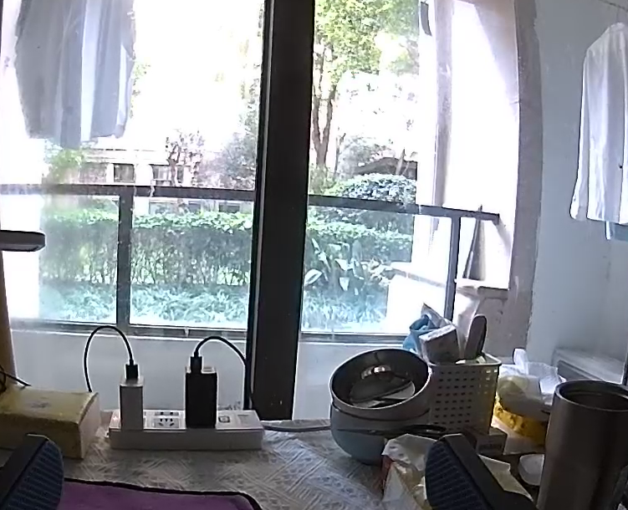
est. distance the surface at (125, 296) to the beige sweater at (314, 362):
not in the image
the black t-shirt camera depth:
no black t-shirt in this image
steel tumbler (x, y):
(590, 461)
